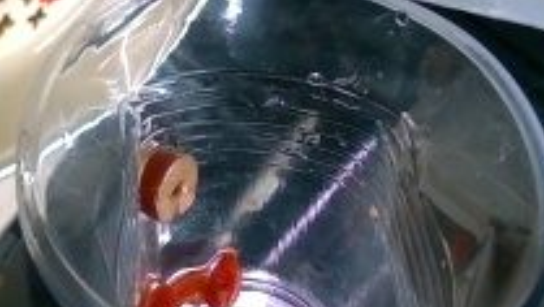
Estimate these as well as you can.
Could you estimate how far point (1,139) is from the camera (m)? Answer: 0.141 m
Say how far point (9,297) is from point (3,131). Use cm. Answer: 9.1 cm
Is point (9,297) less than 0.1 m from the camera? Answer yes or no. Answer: yes
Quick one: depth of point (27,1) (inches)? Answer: 5.4 in
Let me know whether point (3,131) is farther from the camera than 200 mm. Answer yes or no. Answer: no
